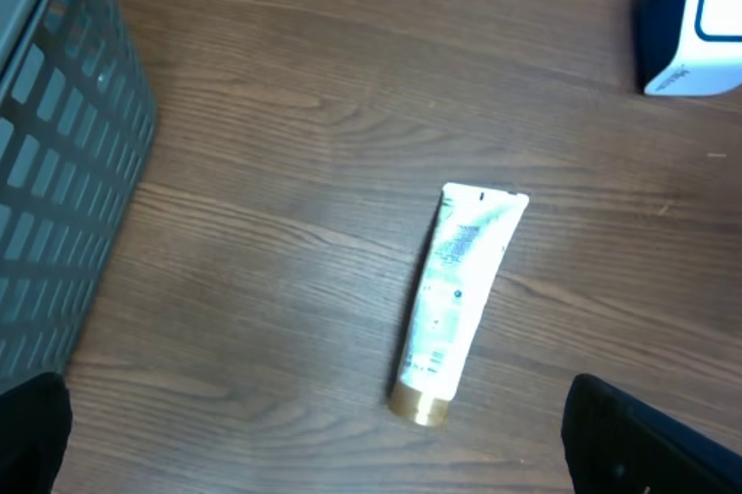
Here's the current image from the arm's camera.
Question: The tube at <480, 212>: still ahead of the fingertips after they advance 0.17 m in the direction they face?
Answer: yes

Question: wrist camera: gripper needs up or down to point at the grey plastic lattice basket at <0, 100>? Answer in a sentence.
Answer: Move up in the image.

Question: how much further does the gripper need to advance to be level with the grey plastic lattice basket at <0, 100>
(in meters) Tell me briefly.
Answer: Close to 0.122 m.

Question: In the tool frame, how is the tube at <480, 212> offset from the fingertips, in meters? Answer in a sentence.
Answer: Shift 0.153 m to the right, 0.096 m down and 0.319 m forward.

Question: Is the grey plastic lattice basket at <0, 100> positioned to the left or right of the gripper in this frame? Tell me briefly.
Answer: My answer: left.

